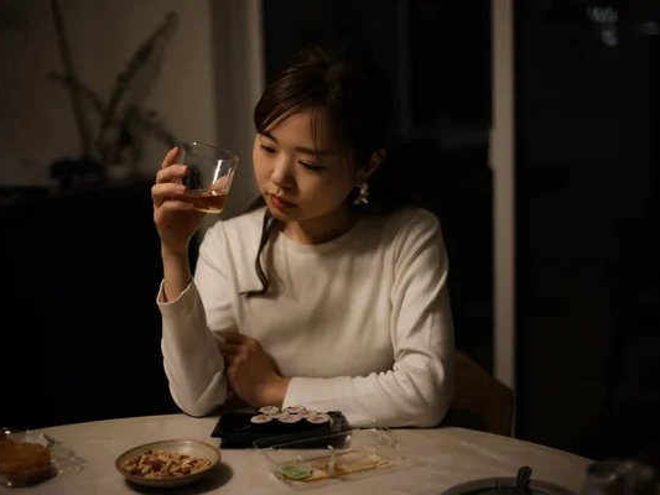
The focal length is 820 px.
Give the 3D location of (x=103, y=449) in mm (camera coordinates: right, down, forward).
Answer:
(-363, 325, 1311)

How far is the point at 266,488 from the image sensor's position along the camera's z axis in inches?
45.9

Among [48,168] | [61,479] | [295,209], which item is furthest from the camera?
[48,168]

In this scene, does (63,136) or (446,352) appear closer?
(446,352)

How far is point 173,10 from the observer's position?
3.06 m

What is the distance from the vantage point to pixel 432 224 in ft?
5.67

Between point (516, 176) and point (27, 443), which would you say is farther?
point (516, 176)

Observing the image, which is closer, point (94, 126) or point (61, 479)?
point (61, 479)

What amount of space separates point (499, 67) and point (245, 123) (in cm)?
100

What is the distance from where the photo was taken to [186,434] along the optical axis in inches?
54.9

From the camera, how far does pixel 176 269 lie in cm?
148

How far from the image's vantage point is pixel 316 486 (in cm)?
117

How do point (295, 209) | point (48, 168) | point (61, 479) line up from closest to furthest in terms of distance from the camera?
1. point (61, 479)
2. point (295, 209)
3. point (48, 168)

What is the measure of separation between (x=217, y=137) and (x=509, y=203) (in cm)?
112

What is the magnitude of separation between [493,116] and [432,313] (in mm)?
1510

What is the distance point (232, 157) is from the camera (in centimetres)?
132

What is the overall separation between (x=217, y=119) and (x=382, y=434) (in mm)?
1962

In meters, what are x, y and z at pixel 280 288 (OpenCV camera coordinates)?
(-0.11, 0.09, 1.75)

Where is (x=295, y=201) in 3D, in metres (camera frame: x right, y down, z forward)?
(-0.07, -0.09, 1.54)

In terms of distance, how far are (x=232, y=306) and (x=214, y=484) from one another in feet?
1.97

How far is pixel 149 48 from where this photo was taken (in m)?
3.07

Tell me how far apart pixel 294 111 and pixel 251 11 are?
187 cm

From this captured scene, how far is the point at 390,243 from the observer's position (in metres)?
1.72
